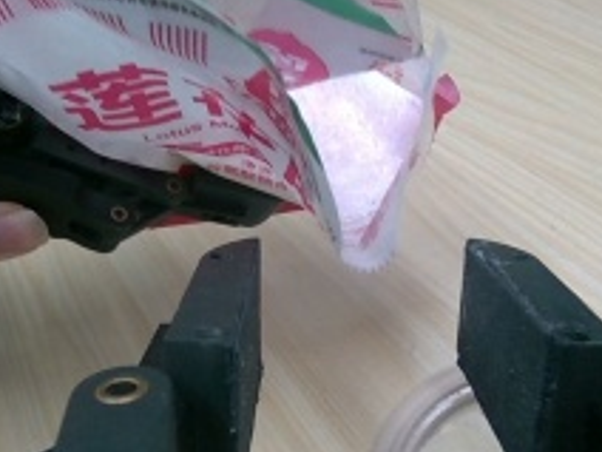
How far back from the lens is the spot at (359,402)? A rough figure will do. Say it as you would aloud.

two hundred forty-eight millimetres

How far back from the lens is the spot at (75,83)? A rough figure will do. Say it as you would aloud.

one hundred forty-five millimetres

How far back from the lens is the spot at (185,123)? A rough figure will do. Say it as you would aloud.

one hundred fifty-six millimetres

